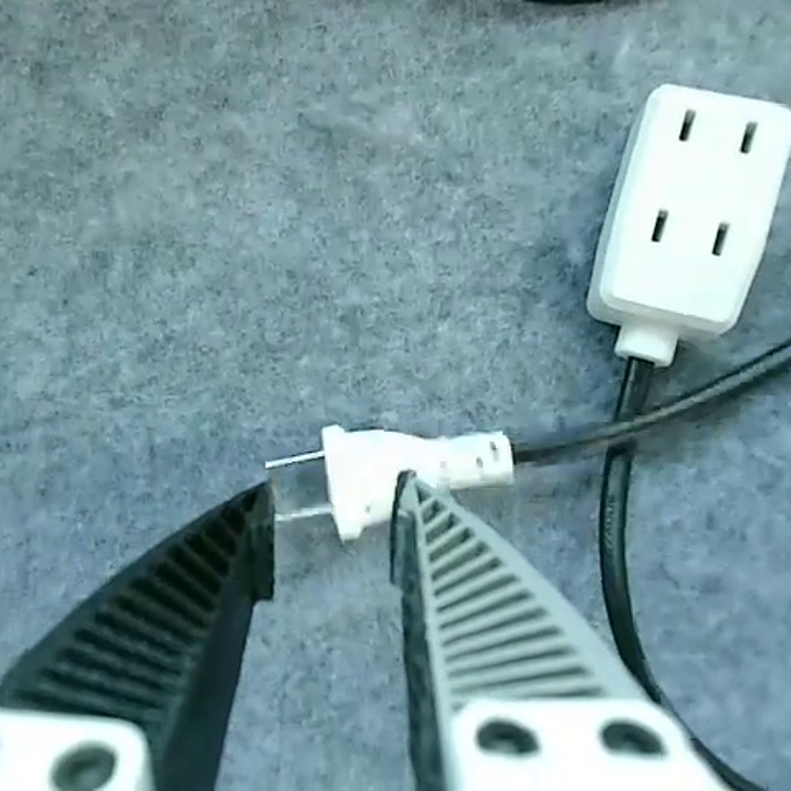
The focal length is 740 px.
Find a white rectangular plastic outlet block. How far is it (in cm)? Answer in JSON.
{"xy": [691, 206], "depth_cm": 15.3}
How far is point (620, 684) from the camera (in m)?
0.080
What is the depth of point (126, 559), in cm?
17.8
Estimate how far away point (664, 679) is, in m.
0.163
